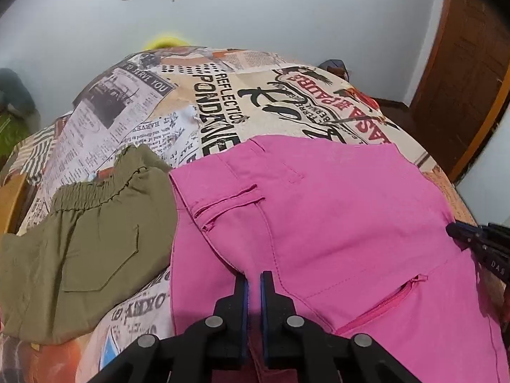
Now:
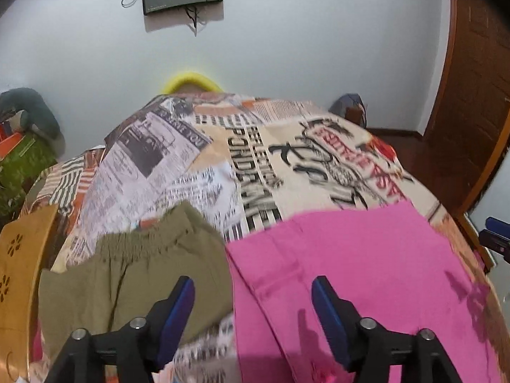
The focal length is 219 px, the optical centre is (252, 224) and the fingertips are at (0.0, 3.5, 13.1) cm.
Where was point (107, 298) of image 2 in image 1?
[55, 252]
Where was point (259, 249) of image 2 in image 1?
[208, 172]
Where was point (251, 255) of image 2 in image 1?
[198, 179]
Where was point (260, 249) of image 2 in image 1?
[210, 172]
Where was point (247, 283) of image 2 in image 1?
[190, 212]
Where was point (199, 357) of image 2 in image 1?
[135, 310]
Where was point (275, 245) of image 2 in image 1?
[229, 167]
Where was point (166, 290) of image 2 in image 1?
[113, 236]
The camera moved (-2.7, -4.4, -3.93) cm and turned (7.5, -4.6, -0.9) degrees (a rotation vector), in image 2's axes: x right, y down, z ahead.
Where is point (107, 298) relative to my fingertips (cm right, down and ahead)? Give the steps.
Match in image 1: (55, 252)
Lens distortion: too large to triangulate
Depth: about 23.0 cm
Right of the camera: about -19.3 cm
Down from the camera: about 9.8 cm
From the fingertips = (right, down, depth) - fingertips = (-19.3, 9.8, 23.0) - (0.0, 3.5, 13.1) = (-19.3, 6.3, 9.9) cm
Between the fingers? no
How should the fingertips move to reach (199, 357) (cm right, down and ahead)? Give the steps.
Match in image 1: (135, 310)
Lens distortion: too large to triangulate
Depth: about 17.4 cm
Right of the camera: about -5.1 cm
Down from the camera: about 12.6 cm
From the fingertips = (right, down, depth) - fingertips = (-5.1, 12.6, 17.4) - (0.0, 3.5, 13.1) = (-5.1, 9.1, 4.3) cm
Between the fingers? no
